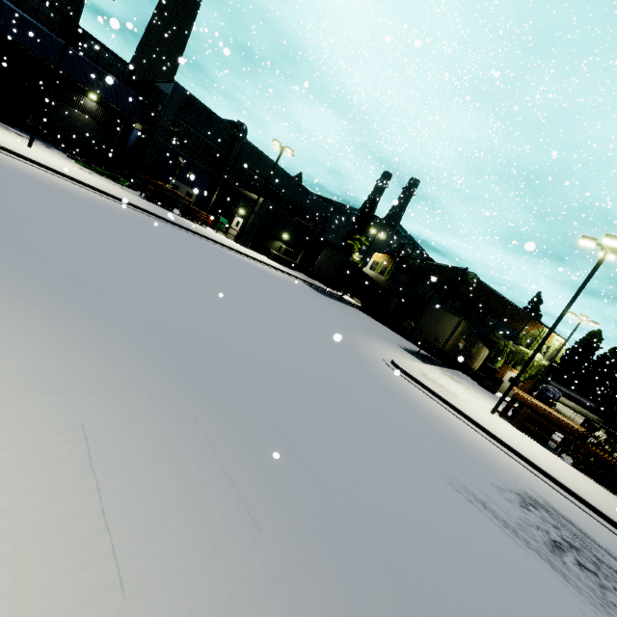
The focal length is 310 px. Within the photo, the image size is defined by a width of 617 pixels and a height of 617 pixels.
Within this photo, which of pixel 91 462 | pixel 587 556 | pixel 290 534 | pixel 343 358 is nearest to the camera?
pixel 91 462

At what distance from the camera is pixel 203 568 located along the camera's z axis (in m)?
2.76

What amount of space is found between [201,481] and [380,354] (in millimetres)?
14300

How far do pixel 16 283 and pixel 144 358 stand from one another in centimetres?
259

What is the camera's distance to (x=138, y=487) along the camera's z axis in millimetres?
3131

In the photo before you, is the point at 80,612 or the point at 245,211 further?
the point at 245,211

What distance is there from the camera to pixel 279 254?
1278 inches

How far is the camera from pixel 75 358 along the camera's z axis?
14.4ft

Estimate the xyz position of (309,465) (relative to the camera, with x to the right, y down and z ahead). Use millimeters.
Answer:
(23, 2487, 4898)

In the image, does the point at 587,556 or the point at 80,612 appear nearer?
the point at 80,612

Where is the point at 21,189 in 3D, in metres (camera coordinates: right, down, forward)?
(-9.86, -4.09, 10.60)

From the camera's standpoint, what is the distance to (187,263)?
1312cm

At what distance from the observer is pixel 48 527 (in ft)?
8.08

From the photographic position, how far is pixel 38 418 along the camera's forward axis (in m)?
3.25

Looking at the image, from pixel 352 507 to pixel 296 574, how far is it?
1.56m

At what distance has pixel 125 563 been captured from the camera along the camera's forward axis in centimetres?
250

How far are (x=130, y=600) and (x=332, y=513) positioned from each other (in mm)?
2572

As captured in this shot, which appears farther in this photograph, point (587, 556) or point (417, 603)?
point (587, 556)

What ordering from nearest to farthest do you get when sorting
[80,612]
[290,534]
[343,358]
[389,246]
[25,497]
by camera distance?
[80,612] → [25,497] → [290,534] → [343,358] → [389,246]

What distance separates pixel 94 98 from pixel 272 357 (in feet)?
120

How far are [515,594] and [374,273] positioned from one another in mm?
40909

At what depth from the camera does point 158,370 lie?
5125 millimetres

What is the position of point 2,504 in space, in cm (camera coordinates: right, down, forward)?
(-242, 155, 244)
